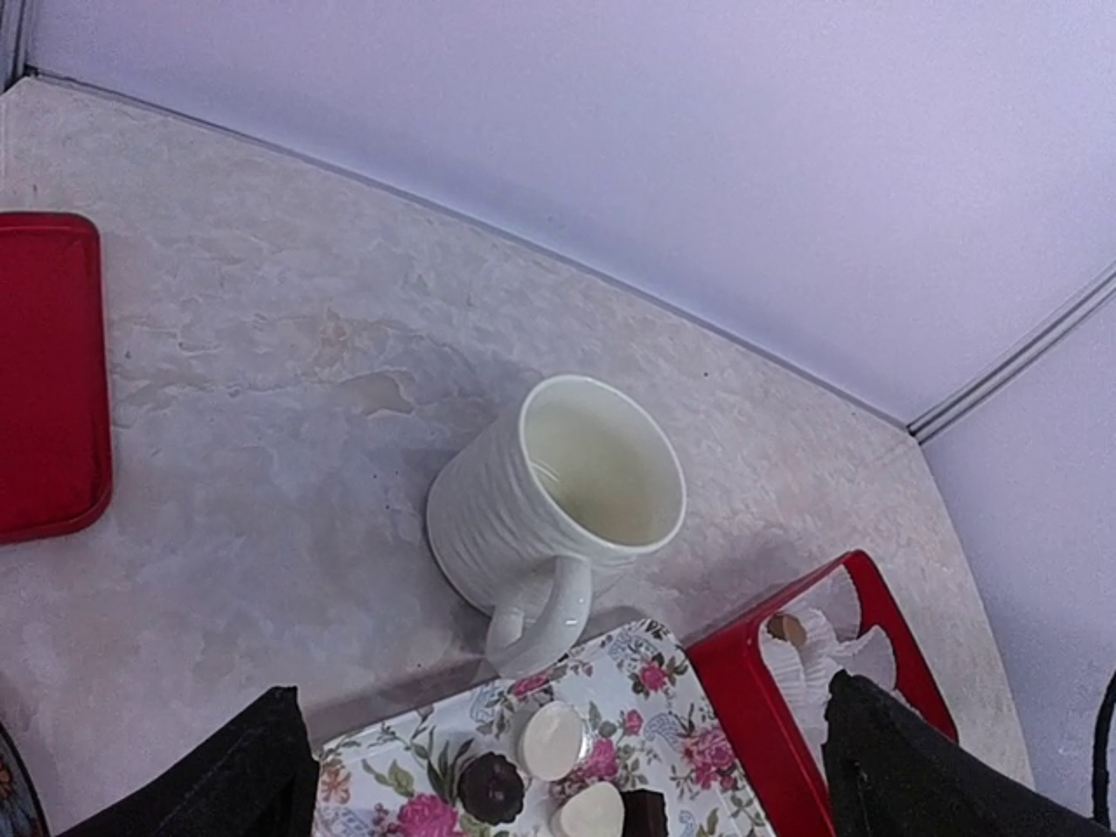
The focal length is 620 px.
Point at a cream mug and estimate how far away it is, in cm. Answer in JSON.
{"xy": [532, 510], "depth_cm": 23.6}
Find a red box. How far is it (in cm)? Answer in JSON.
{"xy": [741, 689], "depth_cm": 29.0}
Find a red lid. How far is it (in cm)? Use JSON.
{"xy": [56, 445], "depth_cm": 20.0}
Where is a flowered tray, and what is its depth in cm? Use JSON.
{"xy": [389, 775], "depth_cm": 21.0}
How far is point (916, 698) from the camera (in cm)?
37.6
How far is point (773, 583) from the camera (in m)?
0.422
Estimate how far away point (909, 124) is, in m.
0.448
